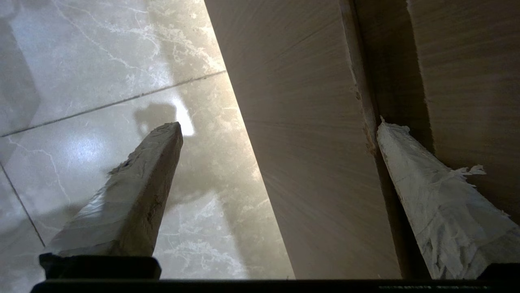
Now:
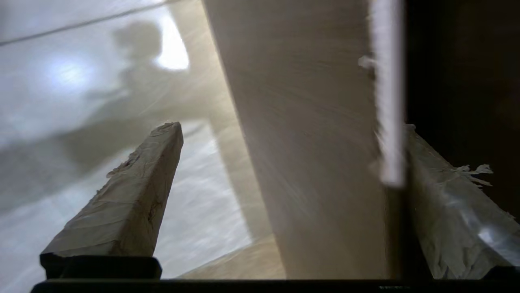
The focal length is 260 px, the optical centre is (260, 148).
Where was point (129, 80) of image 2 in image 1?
hidden
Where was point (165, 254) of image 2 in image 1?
out of view
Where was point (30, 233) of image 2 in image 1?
out of view
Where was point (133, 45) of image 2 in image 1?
[139, 123]
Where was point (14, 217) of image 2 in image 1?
out of view
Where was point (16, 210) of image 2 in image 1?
out of view
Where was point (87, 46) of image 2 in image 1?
[102, 125]
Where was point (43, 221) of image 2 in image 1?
out of view
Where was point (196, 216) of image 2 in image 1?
hidden
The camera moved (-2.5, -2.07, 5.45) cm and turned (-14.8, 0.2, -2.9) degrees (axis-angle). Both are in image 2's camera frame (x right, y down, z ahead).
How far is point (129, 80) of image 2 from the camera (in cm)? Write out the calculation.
Match in image 1: hidden, so can't triangulate
Depth by eye ~ 44.7 cm
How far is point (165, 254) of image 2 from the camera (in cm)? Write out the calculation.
Match in image 1: out of view, so can't triangulate
Depth by eye ~ 60.4 cm
